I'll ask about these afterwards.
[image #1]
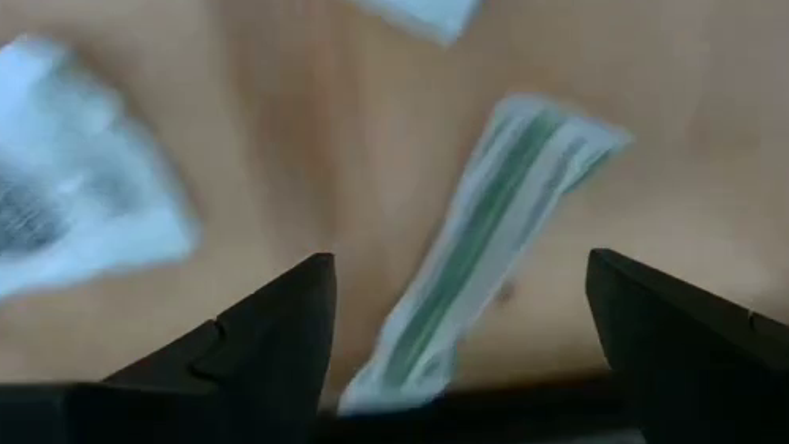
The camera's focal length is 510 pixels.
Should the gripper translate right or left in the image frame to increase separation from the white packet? right
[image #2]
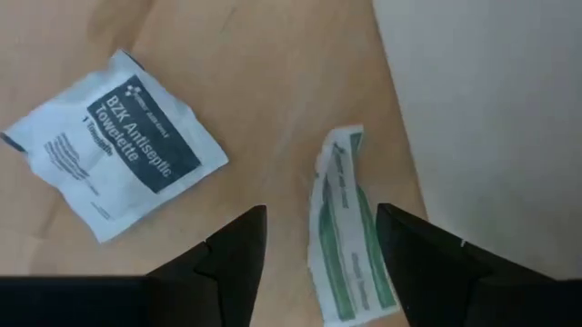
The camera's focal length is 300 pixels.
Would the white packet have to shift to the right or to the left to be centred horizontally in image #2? right
